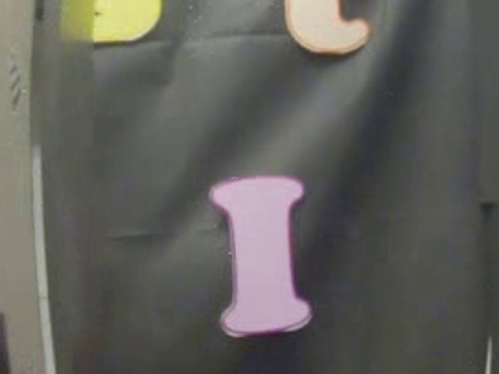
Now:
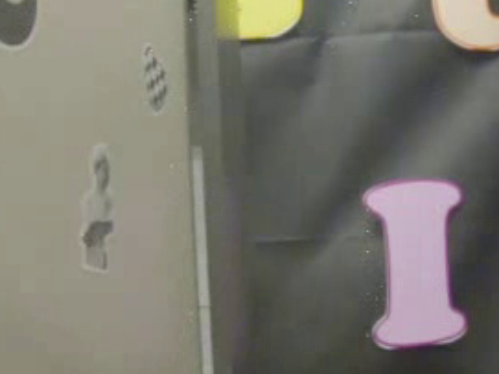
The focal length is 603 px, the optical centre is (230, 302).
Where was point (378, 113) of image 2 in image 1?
[227, 113]
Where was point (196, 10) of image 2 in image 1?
[43, 20]
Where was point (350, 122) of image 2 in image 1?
[200, 121]
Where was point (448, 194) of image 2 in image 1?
[291, 189]
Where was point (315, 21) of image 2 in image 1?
[172, 25]
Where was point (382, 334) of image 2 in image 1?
[229, 322]
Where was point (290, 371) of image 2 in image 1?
[140, 358]
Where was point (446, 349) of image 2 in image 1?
[292, 336]
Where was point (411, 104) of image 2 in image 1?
[259, 104]
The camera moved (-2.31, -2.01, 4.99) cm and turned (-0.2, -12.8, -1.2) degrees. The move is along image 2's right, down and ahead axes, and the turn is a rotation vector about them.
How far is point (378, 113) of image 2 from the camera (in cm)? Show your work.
Match in image 1: (227, 113)
Lens distortion: too large to triangulate
Depth: about 96.6 cm
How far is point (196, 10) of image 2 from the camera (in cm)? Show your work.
Match in image 1: (43, 20)
Lens distortion: too large to triangulate
Depth: about 42.0 cm
